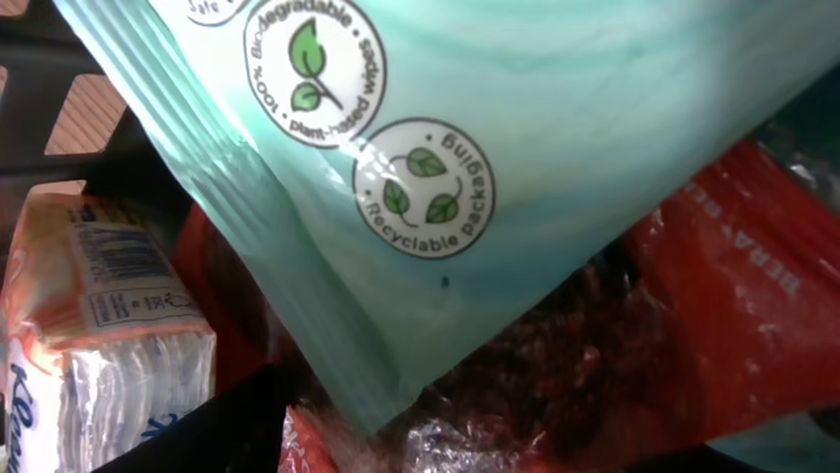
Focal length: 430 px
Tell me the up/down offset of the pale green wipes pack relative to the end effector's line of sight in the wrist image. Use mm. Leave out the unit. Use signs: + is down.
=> -57
